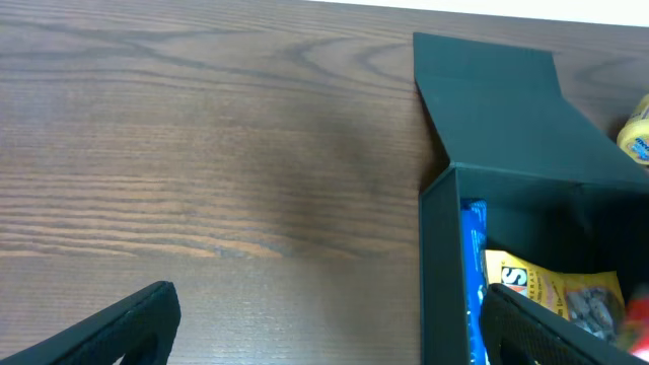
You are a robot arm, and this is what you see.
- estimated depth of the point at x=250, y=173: 349 millimeters
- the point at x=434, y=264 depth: 301 millimeters
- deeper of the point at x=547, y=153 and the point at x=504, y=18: the point at x=504, y=18
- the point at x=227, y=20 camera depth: 427 millimeters
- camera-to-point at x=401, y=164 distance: 370 millimeters
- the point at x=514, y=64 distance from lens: 446 millimeters
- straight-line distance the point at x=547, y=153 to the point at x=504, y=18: 270 millimeters
